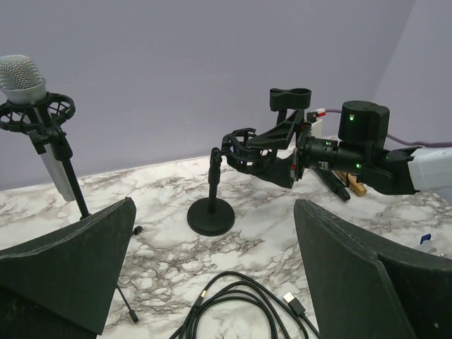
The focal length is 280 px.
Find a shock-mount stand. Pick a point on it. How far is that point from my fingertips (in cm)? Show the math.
Where the fingertips would meet: pixel (216, 207), depth ≈ 14.9 cm
Shock-mount stand: pixel (250, 153), depth ≈ 51.1 cm
Forward = object depth - fingertip depth = 51.1 - 14.9 = 36.2 cm
Right of the fingertips ≈ 4.8 cm
Down from the fingertips ≈ -5.4 cm
Total distance = √(forward² + right² + down²) = √(36.2² + 4.8² + (-5.4)²) = 36.9 cm
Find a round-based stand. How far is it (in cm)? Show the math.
Pixel: (207, 224)
Opposite edges: (187, 217), (234, 217)
Span in the image = 234 - 187 = 47 px
Real span ≈ 10.7 cm
Depth = focal length · real span / span in the image = 280 · 10.7 / 47 = 63.7 cm
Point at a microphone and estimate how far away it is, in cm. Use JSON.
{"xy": [22, 84], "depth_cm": 33.1}
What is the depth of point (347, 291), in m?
0.087
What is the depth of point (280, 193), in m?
0.728
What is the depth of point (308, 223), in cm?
12.5
